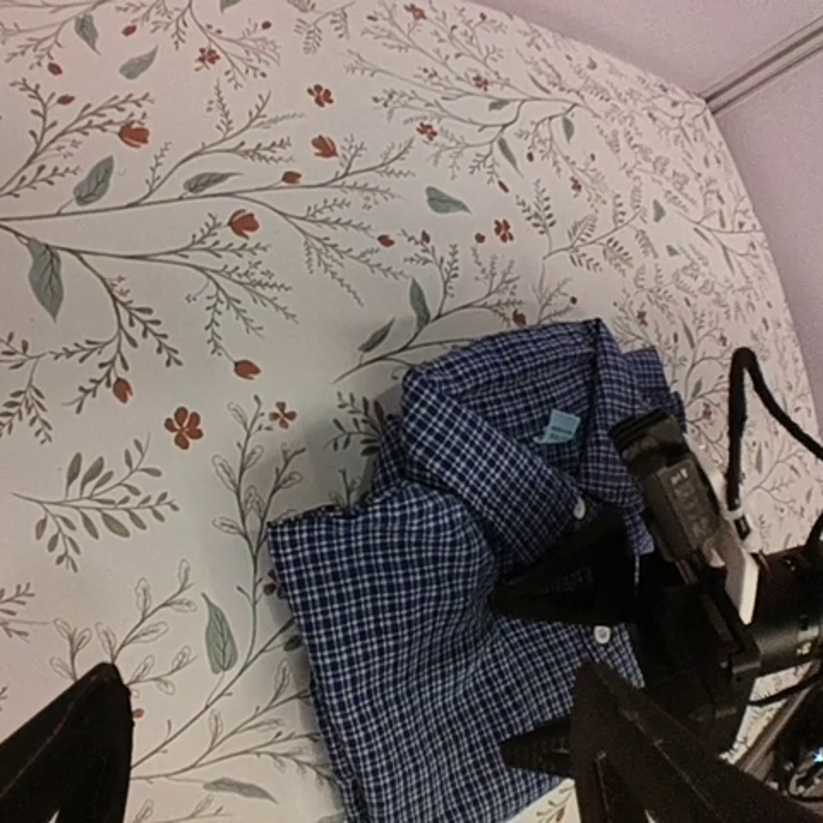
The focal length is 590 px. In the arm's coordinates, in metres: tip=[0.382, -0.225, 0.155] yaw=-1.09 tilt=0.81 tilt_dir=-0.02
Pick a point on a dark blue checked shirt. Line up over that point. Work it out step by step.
Dark blue checked shirt: pixel (426, 678)
Spot straight below the gripper: (186, 607)
Error right in the image ~ 0.105 m
Error up in the image ~ -0.036 m
Image right, in the arm's axes = (cos(yaw), sin(yaw)) = (cos(-1.09), sin(-1.09)) = (0.462, -0.887)
Image up, in the arm's axes = (-sin(yaw), cos(yaw)) = (0.887, 0.462)
Move = error right * image right + error up * image up = 0.105 * (0.462, -0.887) + (-0.036) * (0.887, 0.462) = (0.017, -0.110) m
New position = tip + move = (0.382, -0.225) + (0.017, -0.110) = (0.399, -0.335) m
Length of the move = sqrt(0.017**2 + (-0.110)**2) = 0.111 m
Lined up to begin with (within 0.02 m)? 0.111 >= 0.02, so no
